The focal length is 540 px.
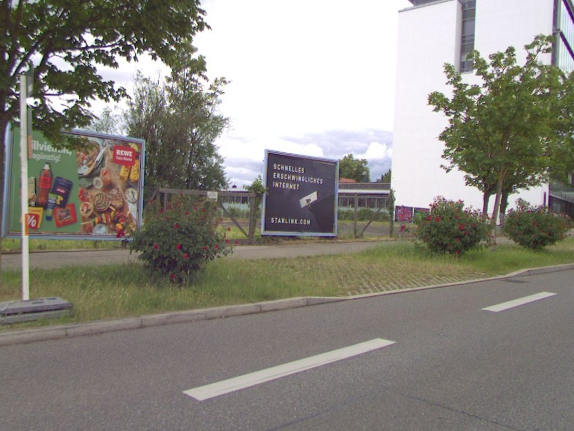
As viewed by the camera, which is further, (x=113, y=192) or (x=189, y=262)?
(x=113, y=192)

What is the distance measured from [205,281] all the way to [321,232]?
1118 cm

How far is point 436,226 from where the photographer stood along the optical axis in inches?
616

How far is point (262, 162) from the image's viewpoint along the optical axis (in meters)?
18.2

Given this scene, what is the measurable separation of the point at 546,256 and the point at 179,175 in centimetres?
2872

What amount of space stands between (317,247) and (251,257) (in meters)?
4.55

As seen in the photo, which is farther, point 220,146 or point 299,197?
point 220,146

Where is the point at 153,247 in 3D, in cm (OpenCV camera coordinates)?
(-230, 54, 907)

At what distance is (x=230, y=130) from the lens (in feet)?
161

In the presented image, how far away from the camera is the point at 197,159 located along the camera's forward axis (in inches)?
1805

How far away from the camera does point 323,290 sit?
30.9 ft

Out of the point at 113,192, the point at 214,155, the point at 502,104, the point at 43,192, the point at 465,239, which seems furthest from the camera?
the point at 214,155

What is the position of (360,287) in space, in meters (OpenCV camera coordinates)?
(1.34, 1.28, 10.24)

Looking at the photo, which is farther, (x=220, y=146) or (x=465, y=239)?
(x=220, y=146)

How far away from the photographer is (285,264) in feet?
41.8

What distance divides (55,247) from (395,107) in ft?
154

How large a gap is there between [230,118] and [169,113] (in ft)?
24.2

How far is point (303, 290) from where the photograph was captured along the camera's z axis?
31.6ft

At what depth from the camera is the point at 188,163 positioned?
44.8 m

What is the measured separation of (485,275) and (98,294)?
8.86 metres

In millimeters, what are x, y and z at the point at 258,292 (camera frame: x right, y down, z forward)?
(-469, 1160, 8523)

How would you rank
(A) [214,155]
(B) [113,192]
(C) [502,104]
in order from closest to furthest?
(B) [113,192], (C) [502,104], (A) [214,155]

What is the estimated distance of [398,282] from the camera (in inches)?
433
